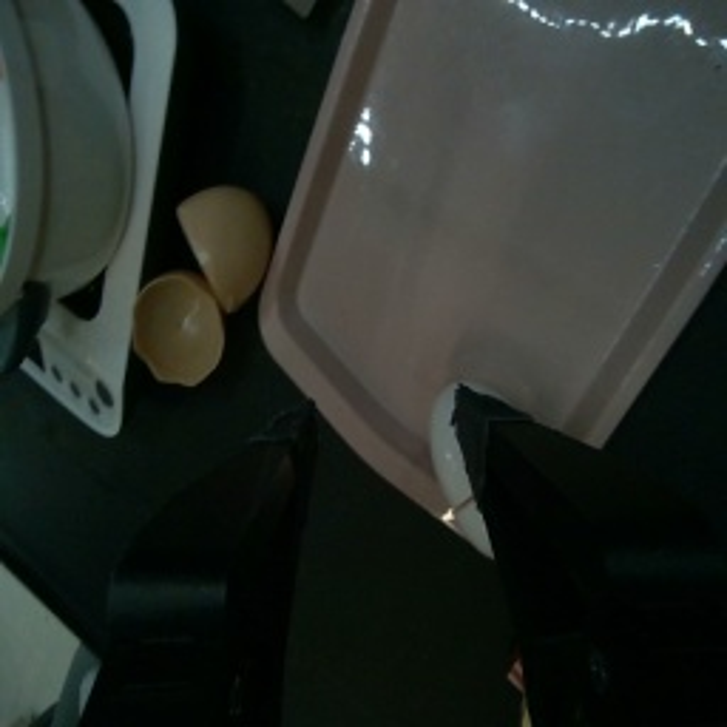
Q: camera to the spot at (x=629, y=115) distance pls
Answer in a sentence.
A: The camera is 154 millimetres from the spot at (x=629, y=115).
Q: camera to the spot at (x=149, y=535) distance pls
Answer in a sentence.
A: The camera is 78 millimetres from the spot at (x=149, y=535).
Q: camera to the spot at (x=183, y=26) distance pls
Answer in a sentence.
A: The camera is 185 millimetres from the spot at (x=183, y=26).
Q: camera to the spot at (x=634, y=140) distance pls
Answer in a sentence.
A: The camera is 154 millimetres from the spot at (x=634, y=140).
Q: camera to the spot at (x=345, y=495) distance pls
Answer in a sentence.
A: The camera is 218 millimetres from the spot at (x=345, y=495).
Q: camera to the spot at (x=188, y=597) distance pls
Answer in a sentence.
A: The camera is 70 millimetres from the spot at (x=188, y=597).
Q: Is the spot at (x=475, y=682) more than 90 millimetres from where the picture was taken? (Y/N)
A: Y.
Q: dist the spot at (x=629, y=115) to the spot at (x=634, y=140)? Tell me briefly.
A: Approximately 7 millimetres.
